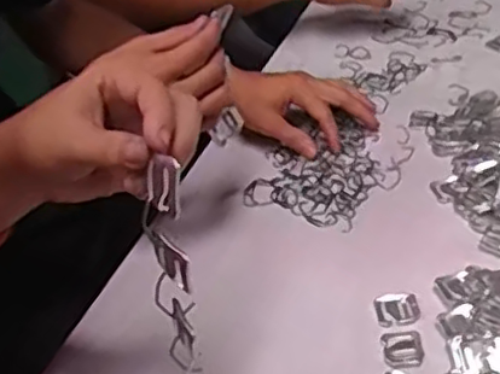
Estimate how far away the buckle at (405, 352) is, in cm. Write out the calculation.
Edges: (382, 350), (423, 350)
Physical size ~ 3.2 cm
Size in the image = 423 - 382 = 41 px
Focal length ~ 760 px
Distance = focal length * physical size / size in the image = 760 * 3.2 / 41 = 59.3 cm
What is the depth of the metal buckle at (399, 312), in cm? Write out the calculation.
Edges: (374, 311), (420, 311)
Physical size ~ 3.8 cm
Size in the image = 420 - 374 = 46 px
Distance = focal length * physical size / size in the image = 760 * 3.8 / 46 = 62.8 cm
